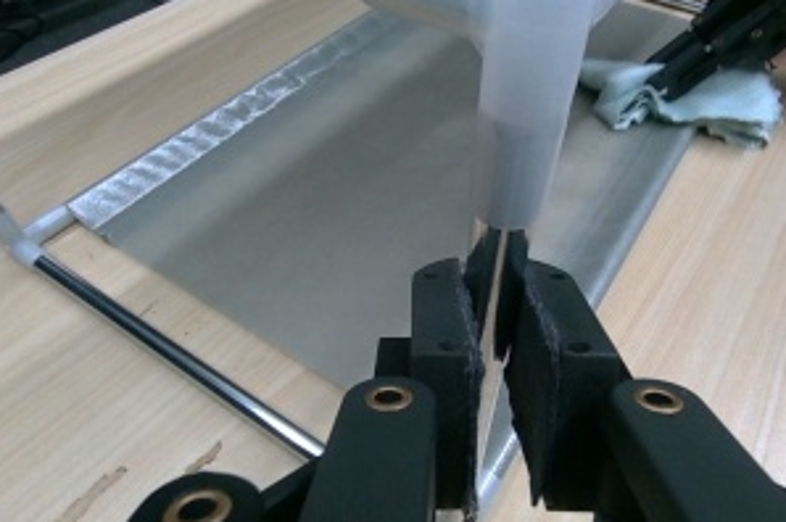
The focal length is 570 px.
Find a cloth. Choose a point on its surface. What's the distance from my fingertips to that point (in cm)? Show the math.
Where the fingertips would meet: pixel (486, 307), depth ≈ 11.4 cm
Cloth: pixel (731, 104), depth ≈ 36.3 cm
Forward = object depth - fingertip depth = 36.3 - 11.4 = 24.9 cm
Right of the fingertips ≈ 17.8 cm
Down from the fingertips ≈ -11.3 cm
Straight-line distance = √(forward² + right² + down²) = √(24.9² + 17.8² + (-11.3)²) = 32.6 cm
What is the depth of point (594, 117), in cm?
38.4
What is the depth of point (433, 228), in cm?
31.6
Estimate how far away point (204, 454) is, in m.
0.231
